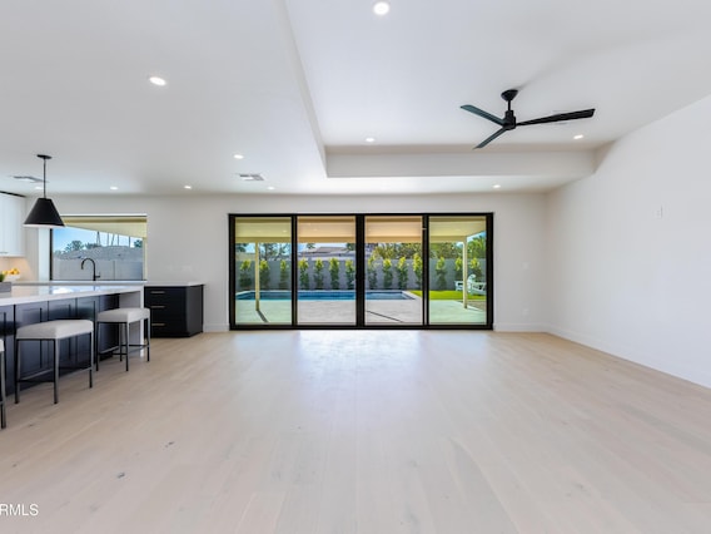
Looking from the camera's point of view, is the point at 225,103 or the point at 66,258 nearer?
the point at 225,103

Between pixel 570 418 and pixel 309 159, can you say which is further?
pixel 309 159

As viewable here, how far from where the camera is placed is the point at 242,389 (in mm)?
3250

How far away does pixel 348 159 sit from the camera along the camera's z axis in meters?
4.99

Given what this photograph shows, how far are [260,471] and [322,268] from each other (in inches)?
185

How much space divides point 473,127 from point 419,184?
4.99 ft

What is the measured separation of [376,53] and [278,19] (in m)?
0.95

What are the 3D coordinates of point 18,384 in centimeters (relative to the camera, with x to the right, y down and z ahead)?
(-290, 101, 296)

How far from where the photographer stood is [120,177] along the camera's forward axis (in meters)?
5.03

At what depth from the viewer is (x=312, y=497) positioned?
1712 millimetres

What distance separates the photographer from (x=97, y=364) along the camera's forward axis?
3.99 metres

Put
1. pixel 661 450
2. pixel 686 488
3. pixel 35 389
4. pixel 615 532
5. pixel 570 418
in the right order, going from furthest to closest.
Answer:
pixel 35 389 → pixel 570 418 → pixel 661 450 → pixel 686 488 → pixel 615 532

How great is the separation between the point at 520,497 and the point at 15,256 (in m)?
8.13

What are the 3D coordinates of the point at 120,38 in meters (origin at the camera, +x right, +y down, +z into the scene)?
(-1.38, -1.34, 2.03)

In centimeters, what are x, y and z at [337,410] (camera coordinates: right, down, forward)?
(-15, 114, 277)

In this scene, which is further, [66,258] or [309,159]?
[66,258]

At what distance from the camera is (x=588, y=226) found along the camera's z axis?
5.12 meters

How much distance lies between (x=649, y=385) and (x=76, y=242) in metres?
8.69

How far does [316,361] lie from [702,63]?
177 inches

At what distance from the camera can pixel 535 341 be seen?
212 inches

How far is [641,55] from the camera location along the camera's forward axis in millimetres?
2750

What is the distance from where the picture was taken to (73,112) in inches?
117

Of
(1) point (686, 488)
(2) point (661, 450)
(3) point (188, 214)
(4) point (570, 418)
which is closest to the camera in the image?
(1) point (686, 488)
